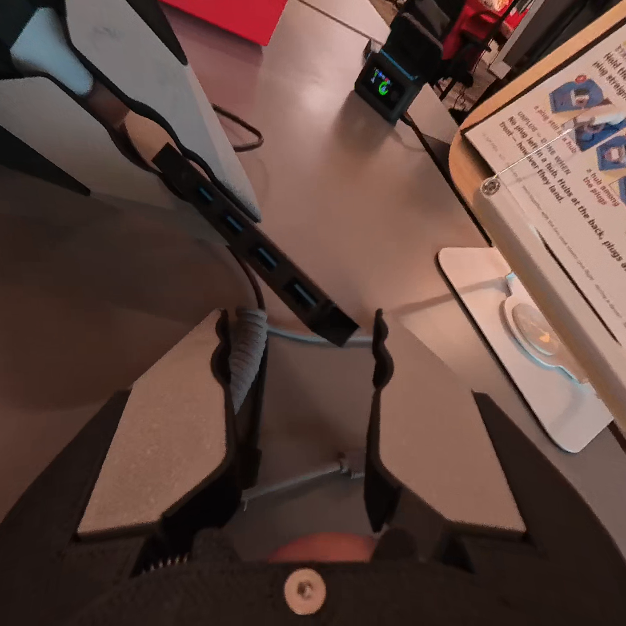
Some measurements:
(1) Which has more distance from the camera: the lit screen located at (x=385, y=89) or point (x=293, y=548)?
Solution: The lit screen located at (x=385, y=89) is the more distant one.
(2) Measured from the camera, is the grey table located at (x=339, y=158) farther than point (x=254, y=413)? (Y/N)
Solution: Y
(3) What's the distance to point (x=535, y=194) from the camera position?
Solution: Maybe 27.6 cm.
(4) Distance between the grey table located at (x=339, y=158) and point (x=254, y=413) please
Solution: Around 30.5 cm.
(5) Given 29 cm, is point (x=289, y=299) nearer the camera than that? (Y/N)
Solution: Y
